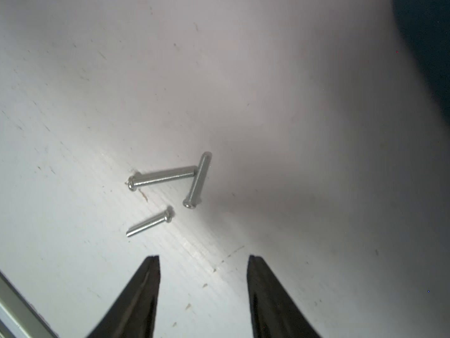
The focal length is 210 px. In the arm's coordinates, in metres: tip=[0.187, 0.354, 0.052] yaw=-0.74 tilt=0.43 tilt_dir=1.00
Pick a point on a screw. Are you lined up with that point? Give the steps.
Screw: pixel (165, 216)
Spot straight below the gripper: (204, 225)
Offset right in the picture ~ -0.026 m
Offset up in the picture ~ 0.006 m
Picture right, in the arm's axes = (cos(yaw), sin(yaw)) = (cos(-0.74), sin(-0.74)) = (0.738, -0.674)
Picture up, in the arm's axes = (-sin(yaw), cos(yaw)) = (0.674, 0.738)
Move = offset right * picture right + offset up * picture up = -0.026 * (0.738, -0.674) + 0.006 * (0.674, 0.738) = (-0.015, 0.022) m
New position = tip + move = (0.187, 0.354) + (-0.015, 0.022) = (0.172, 0.376) m
Length of the move = sqrt((-0.015)**2 + 0.022**2) = 0.027 m
Lined up (within 0.02 m)? 0.027 >= 0.02, so no
